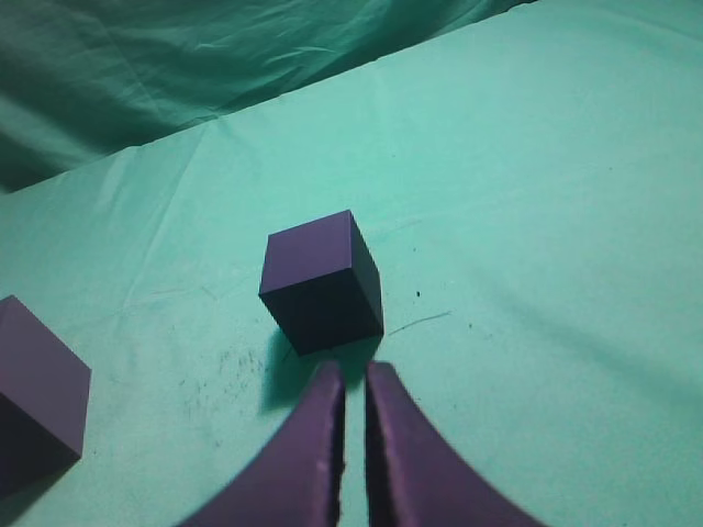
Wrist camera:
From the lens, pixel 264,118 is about 65 centimetres away.
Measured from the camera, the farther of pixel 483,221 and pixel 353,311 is pixel 483,221.
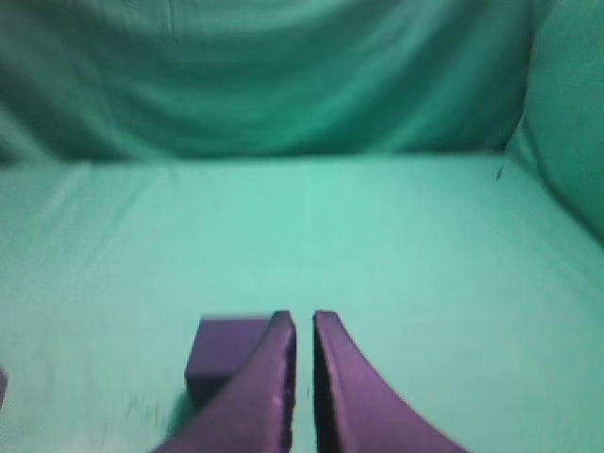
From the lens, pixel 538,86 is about 61 centimetres away.
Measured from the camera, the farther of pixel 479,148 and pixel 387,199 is pixel 479,148.
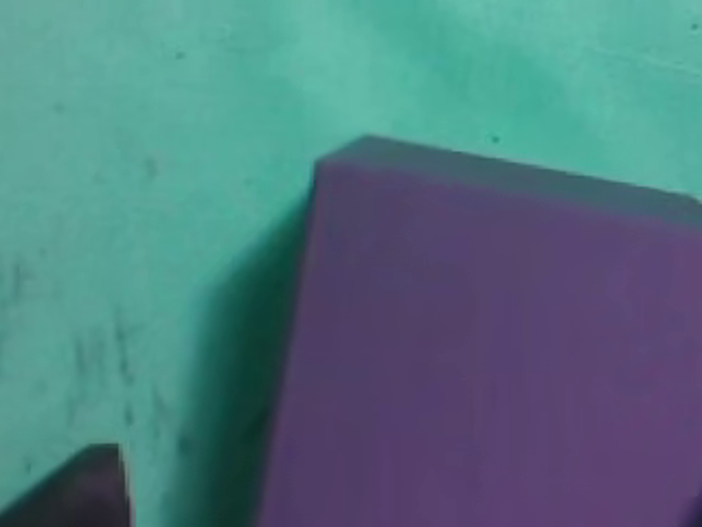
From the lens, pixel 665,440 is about 13 centimetres away.
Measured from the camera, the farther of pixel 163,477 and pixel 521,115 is pixel 521,115.
